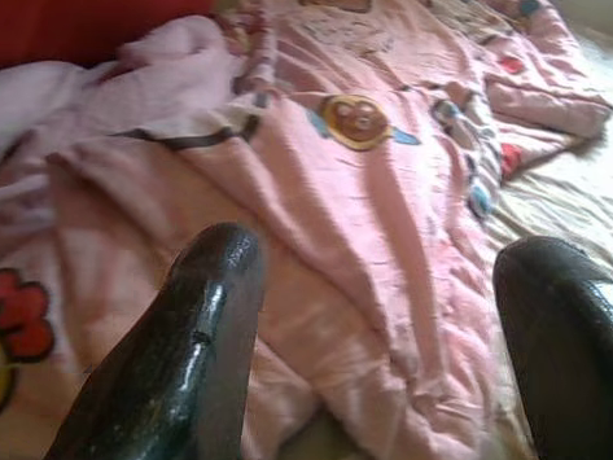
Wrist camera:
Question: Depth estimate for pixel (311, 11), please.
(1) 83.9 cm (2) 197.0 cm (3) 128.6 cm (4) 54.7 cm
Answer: (1) 83.9 cm

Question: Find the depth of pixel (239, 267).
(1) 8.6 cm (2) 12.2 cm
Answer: (1) 8.6 cm

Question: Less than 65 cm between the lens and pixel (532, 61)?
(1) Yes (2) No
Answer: (2) No

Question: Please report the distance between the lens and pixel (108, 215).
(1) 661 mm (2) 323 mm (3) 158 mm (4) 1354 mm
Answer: (2) 323 mm

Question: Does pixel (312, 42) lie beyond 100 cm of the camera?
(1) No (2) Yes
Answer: (1) No

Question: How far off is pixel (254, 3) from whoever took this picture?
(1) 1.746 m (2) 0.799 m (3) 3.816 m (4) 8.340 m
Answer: (2) 0.799 m

